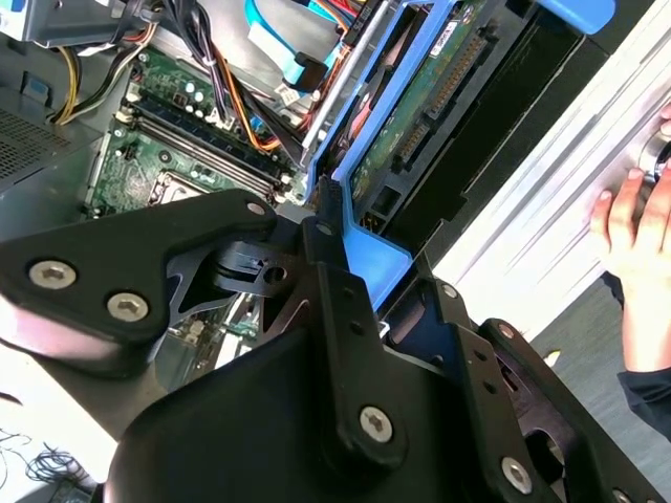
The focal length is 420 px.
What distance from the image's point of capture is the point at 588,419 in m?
0.094

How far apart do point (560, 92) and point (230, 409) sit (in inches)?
8.44

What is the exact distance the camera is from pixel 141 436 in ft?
0.177

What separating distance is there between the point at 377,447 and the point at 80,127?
16.40 inches

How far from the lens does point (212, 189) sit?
40.1 cm

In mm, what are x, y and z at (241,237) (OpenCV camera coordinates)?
(-23, -3, 101)

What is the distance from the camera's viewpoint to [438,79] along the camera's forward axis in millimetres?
131

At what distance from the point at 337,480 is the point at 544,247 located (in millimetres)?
448

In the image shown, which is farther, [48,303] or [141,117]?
[141,117]

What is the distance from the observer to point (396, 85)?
5.55 inches

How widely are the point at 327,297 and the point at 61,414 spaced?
49 mm

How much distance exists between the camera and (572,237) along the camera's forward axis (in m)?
0.439

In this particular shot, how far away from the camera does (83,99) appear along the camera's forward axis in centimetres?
36.1

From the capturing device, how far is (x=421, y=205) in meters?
0.145

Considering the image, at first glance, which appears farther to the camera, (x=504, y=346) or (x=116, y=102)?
(x=116, y=102)

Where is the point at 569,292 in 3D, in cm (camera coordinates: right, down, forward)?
(27.1, 5.0, 47.3)

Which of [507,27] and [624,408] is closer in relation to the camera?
[507,27]

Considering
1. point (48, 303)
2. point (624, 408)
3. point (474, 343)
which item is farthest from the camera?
point (624, 408)

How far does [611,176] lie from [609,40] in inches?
10.29

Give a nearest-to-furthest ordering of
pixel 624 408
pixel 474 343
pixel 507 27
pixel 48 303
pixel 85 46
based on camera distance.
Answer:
pixel 48 303, pixel 474 343, pixel 507 27, pixel 85 46, pixel 624 408

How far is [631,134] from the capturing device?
38.6 centimetres

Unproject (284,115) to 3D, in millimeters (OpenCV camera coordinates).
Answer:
(-39, -106, 327)

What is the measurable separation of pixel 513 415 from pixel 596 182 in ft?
1.347
